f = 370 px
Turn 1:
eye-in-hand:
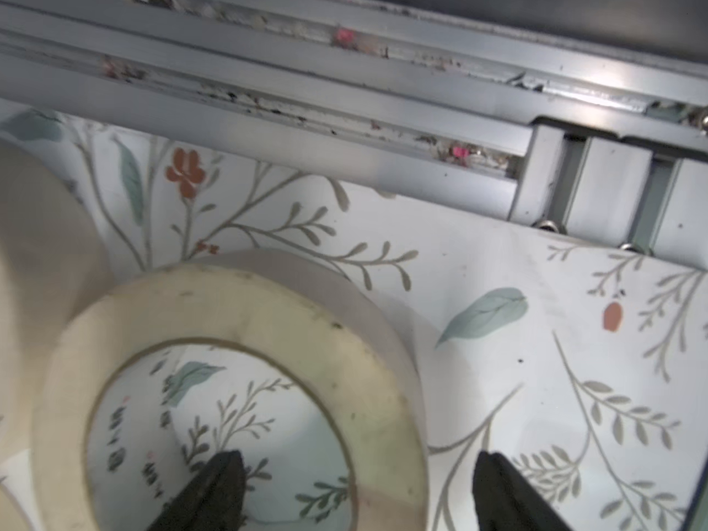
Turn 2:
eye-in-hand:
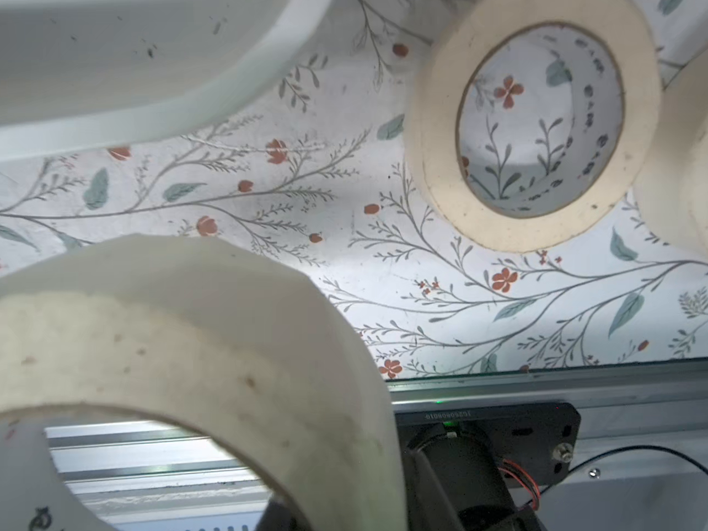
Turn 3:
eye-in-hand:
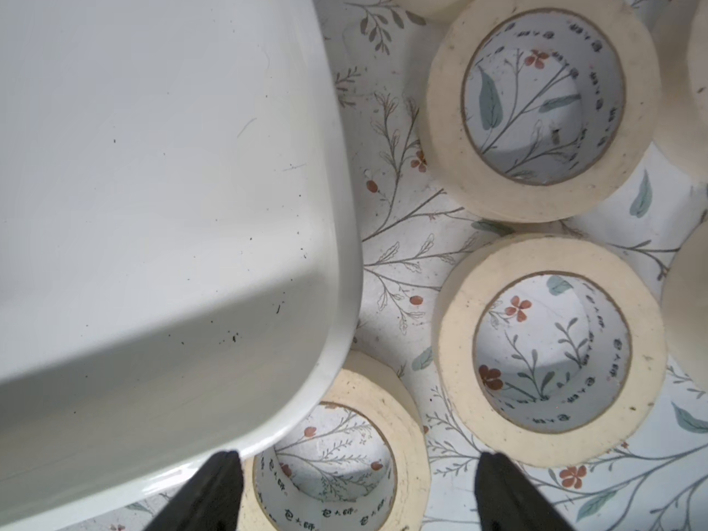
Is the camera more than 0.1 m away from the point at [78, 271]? yes
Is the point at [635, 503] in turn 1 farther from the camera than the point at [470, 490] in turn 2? no
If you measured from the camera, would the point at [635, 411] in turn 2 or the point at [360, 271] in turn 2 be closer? the point at [360, 271] in turn 2
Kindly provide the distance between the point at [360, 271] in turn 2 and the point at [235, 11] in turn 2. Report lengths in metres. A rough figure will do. 0.14 m
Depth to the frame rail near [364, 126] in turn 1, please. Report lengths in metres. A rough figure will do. 0.15 m
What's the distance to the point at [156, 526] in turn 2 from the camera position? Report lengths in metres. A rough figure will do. 0.29 m
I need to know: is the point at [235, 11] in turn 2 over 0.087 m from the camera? yes
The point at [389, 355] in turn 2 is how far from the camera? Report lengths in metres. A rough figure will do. 0.25 m
